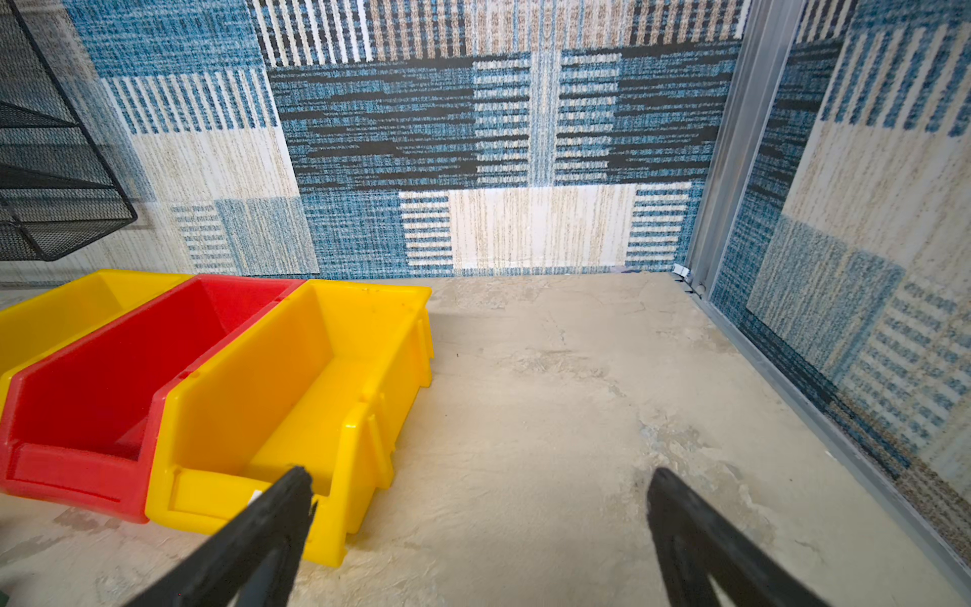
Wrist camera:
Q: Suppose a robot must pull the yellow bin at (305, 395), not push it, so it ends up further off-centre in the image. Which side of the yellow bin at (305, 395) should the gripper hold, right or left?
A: Left.
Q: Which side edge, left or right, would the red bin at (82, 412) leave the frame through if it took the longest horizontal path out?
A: Right.
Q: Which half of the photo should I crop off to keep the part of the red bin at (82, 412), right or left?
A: Right.
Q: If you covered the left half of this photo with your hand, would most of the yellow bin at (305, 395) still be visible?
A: No.
